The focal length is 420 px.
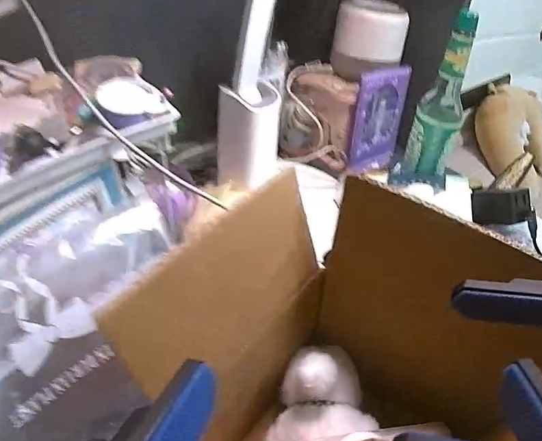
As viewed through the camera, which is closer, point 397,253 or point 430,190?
point 397,253

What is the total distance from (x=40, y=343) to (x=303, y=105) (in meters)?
0.362

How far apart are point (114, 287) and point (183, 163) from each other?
0.629 ft

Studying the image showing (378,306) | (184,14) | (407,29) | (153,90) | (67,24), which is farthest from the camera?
(407,29)

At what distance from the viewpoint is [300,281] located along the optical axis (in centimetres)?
23.7

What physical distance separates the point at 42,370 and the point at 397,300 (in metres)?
0.239

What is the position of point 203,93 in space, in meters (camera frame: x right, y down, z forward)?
(-0.094, -0.167, 0.535)

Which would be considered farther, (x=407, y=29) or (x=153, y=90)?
(x=407, y=29)

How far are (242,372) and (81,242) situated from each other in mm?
149

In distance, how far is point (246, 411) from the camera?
0.246 m

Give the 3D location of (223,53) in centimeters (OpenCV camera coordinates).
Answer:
(-6.9, -21.7, 51.7)

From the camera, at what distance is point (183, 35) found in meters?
0.466

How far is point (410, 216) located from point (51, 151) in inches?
9.45

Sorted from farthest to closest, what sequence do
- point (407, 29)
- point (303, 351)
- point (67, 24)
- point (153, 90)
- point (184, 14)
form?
point (407, 29) > point (184, 14) > point (67, 24) > point (153, 90) > point (303, 351)

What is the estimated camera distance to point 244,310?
0.207 meters

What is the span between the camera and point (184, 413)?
0.337 feet

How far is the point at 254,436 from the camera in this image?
264 millimetres

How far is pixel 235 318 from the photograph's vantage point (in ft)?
0.665

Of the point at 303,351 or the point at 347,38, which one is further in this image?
the point at 347,38

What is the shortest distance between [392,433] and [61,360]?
0.223 meters

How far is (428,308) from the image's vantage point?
22.2 cm

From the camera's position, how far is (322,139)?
0.526m

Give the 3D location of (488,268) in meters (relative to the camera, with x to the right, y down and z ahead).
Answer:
(0.107, 0.023, 0.187)
